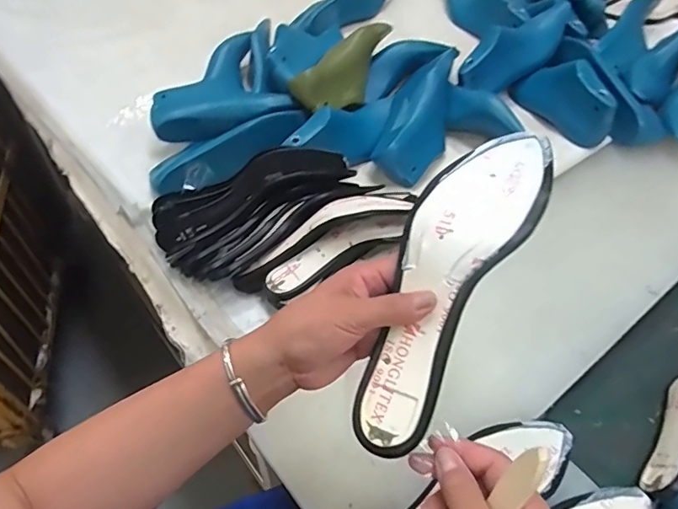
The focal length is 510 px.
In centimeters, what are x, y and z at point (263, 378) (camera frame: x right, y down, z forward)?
(-5.2, 8.6, 34.8)

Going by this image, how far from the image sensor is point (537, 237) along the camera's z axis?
670 millimetres

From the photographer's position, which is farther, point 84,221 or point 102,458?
point 84,221

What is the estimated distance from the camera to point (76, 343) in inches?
63.86

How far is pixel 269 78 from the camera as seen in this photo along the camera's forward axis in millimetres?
840

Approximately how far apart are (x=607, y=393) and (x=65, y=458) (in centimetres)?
60.1

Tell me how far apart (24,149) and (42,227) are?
0.312m

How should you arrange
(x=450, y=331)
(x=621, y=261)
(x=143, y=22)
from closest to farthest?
(x=450, y=331)
(x=621, y=261)
(x=143, y=22)

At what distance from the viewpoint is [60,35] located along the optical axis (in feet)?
4.004

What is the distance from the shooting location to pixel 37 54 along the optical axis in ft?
3.958

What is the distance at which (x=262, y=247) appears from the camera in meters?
0.657

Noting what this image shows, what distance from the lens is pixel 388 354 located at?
0.351 metres

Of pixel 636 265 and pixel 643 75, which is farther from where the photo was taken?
pixel 643 75

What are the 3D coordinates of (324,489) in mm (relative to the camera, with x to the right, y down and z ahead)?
(-15, 244, 528)

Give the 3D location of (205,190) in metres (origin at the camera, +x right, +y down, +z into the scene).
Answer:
(-0.188, -0.090, 0.710)

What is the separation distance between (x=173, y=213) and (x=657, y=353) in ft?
2.164

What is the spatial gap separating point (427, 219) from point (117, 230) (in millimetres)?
545

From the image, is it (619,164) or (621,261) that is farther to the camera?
(619,164)

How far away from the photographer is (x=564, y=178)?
32.05 inches

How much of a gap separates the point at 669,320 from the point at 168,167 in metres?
0.731

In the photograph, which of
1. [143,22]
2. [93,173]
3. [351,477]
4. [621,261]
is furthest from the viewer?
[143,22]

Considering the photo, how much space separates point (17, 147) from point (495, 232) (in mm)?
1342

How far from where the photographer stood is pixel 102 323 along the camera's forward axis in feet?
5.618
